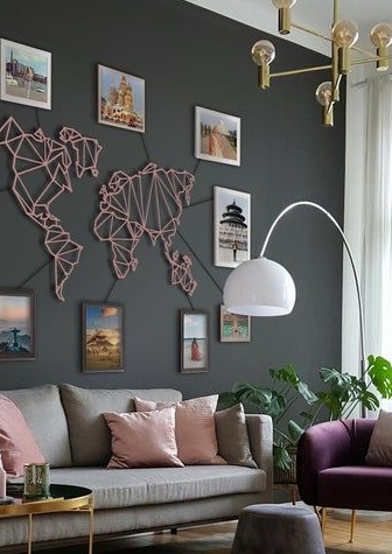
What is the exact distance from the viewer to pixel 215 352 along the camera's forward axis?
260 inches

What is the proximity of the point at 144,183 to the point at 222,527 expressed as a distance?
2.27 metres

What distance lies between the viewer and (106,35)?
19.8 feet

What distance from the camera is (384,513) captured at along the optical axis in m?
6.64

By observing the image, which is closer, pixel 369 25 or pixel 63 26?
pixel 63 26

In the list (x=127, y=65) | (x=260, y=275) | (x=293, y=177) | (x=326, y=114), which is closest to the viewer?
(x=326, y=114)

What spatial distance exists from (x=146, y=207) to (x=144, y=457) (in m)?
1.74

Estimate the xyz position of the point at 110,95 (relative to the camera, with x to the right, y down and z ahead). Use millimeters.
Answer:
(-540, -1142, 5996)

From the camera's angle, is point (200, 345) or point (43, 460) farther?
point (200, 345)

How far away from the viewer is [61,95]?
5.72 meters

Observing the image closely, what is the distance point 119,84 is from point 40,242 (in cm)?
122

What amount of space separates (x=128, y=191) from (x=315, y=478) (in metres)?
2.13

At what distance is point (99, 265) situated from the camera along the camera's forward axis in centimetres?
585

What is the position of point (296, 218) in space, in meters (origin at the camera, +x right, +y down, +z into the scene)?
(0.76, -0.44, 7.30)

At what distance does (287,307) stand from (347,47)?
164 cm

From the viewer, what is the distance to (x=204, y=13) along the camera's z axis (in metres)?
6.71

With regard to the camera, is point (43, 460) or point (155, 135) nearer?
point (43, 460)

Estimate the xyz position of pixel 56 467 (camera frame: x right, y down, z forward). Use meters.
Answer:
(-0.76, 1.04, 5.12)

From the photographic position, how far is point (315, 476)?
5365 mm

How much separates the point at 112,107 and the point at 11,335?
164 centimetres

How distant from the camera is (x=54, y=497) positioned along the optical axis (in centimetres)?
338

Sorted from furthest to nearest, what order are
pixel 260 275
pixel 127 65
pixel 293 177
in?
1. pixel 293 177
2. pixel 127 65
3. pixel 260 275

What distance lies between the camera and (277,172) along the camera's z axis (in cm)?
719
